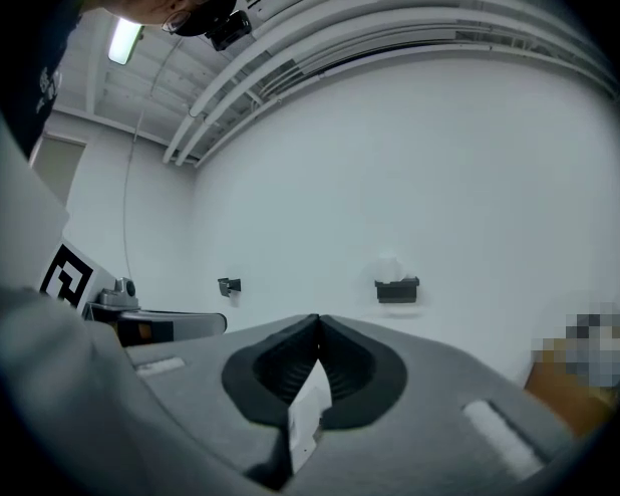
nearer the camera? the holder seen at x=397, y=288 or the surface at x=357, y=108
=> The holder seen at x=397, y=288
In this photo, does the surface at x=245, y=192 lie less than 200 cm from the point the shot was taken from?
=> Yes
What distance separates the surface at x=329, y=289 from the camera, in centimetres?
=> Approx. 74.8 cm
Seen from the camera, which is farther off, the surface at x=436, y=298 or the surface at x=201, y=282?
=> The surface at x=201, y=282
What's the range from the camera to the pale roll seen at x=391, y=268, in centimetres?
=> Approx. 60.8 cm
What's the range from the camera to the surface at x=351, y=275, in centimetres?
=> Approx. 69.5 cm
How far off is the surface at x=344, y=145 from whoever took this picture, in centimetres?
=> Approx. 73.1 cm
